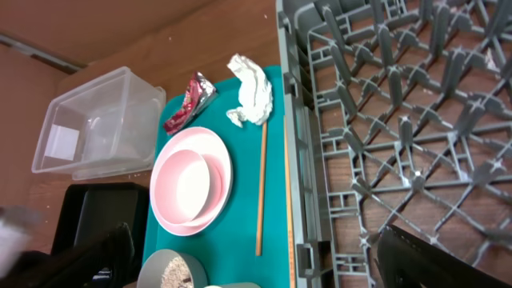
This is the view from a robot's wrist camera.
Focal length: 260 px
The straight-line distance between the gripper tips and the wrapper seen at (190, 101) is 0.44 meters.
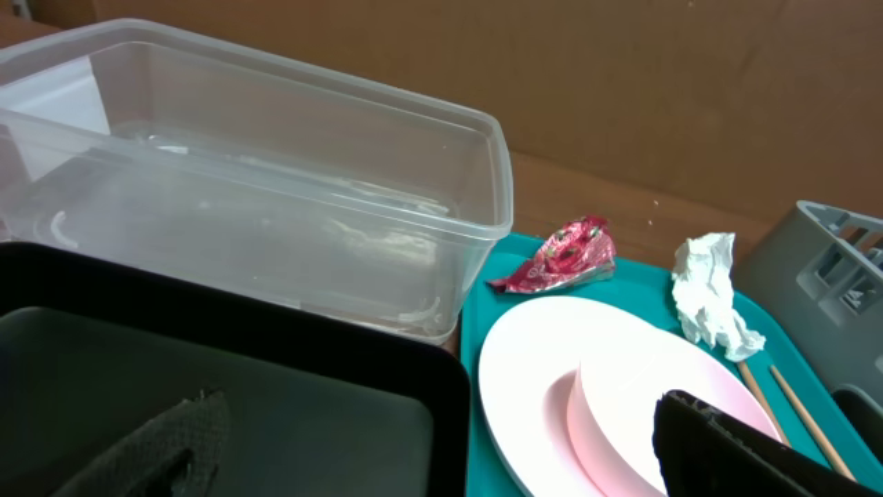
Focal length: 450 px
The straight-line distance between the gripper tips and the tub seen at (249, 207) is 0.19 meters.
